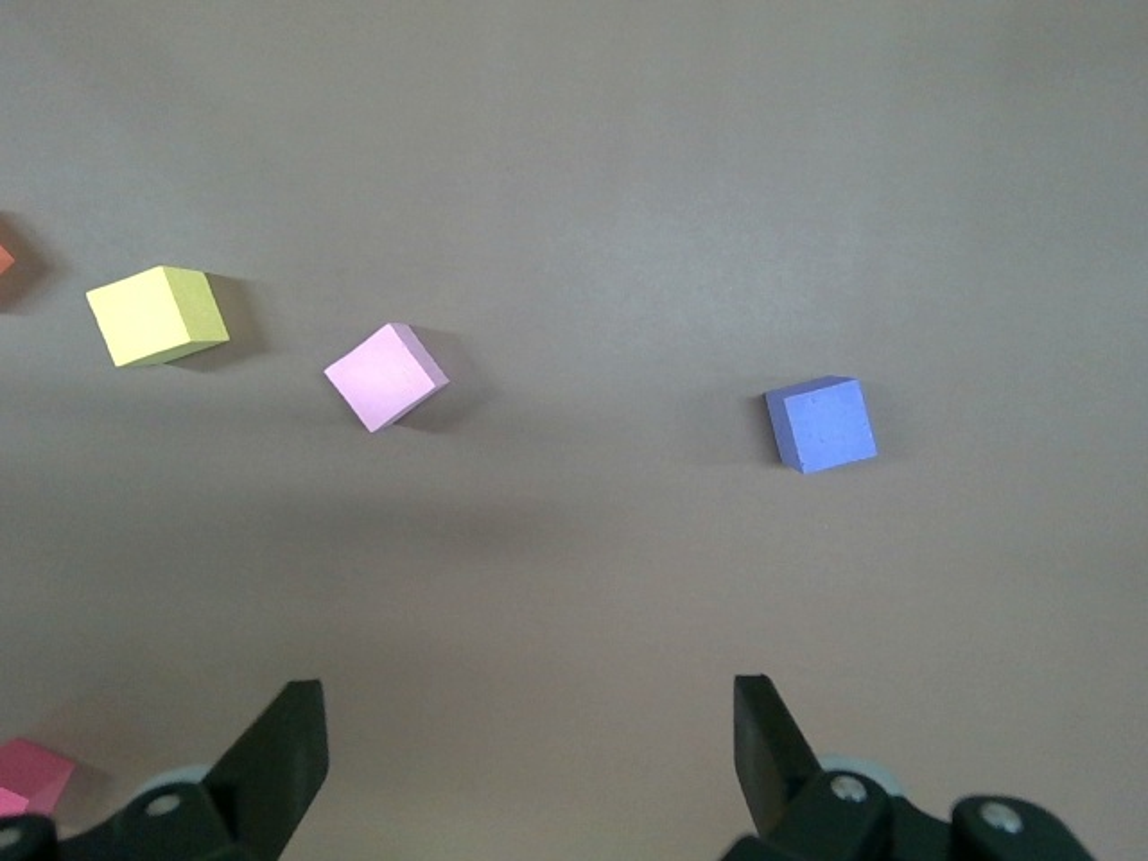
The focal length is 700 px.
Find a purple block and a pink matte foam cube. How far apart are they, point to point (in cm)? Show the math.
Purple block: pixel (818, 417), depth ≈ 52.3 cm
Pink matte foam cube: pixel (388, 375), depth ≈ 52.0 cm
Difference across the image ≈ 32.5 cm
Depth difference = 52.3 − 52.0 = 0.3 cm
Straight-line distance = √(difference across the image² + depth difference²) = √(32.5² + 0.3²) = 32.5 cm
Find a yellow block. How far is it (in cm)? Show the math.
Pixel: (156, 314)
Edge pixels: (142, 274), (172, 358)
Apparent span = √((172 − 142)² + (358 − 274)²) = 89 px
Real span ≈ 6.6 cm
Distance = focal length × real span / apparent span = 700 × 6.6 / 89 = 51.9 cm
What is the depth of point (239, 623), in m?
0.614
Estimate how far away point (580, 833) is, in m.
0.636
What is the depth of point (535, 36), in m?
0.544
